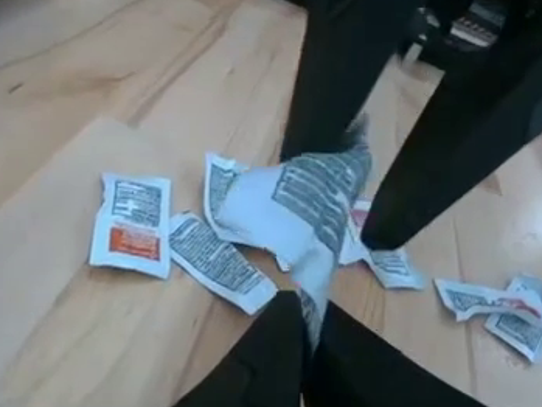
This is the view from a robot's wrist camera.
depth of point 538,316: 27 cm
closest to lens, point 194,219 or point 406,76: Point 194,219
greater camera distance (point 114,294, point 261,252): Point 261,252
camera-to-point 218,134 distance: 30 cm
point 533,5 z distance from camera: 11 cm
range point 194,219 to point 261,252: 4 cm
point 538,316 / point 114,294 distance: 22 cm
